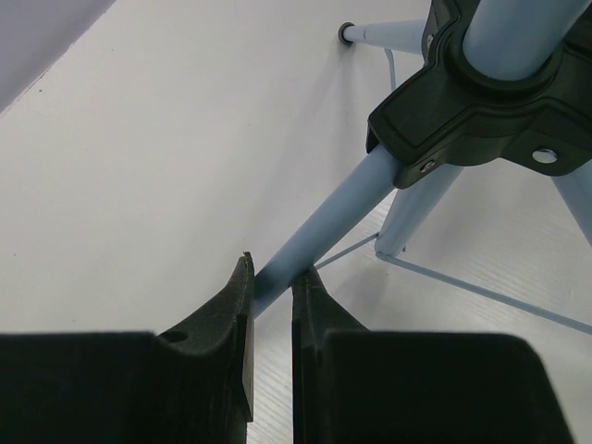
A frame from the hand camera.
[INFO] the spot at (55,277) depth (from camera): 32.9 cm
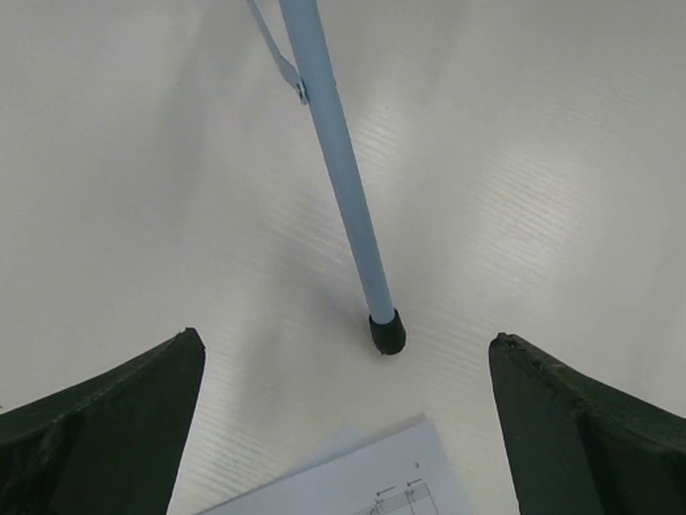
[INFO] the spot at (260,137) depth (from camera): 31.8 cm
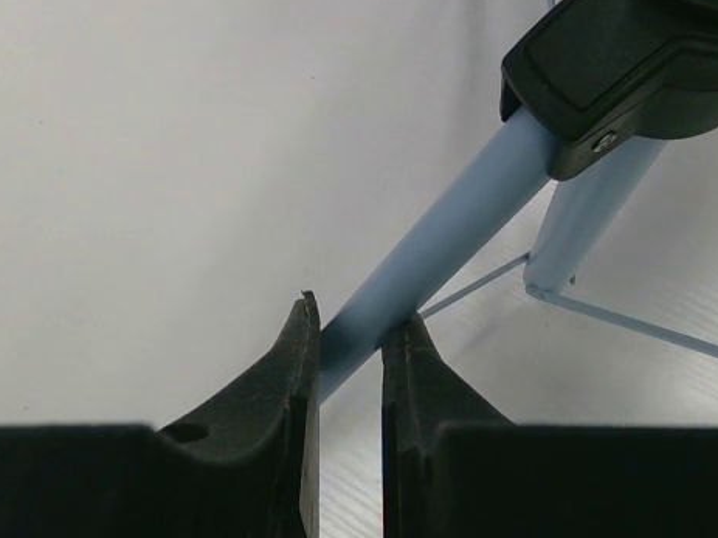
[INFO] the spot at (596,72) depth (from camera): 9.0 cm
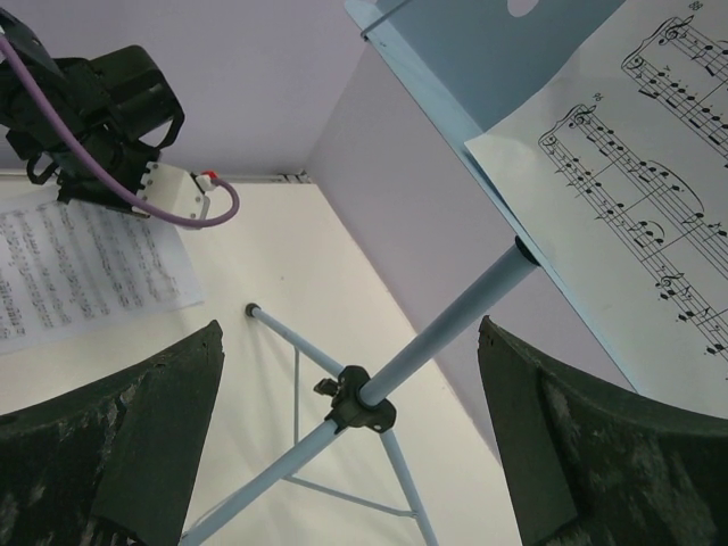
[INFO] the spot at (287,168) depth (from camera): 96.2 cm
